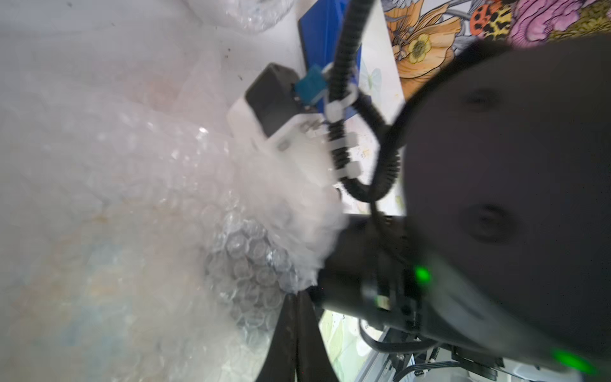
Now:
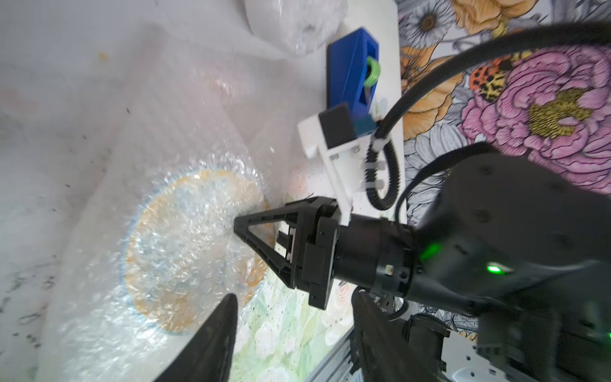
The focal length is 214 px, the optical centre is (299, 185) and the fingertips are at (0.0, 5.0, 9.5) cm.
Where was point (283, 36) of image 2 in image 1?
[223, 6]
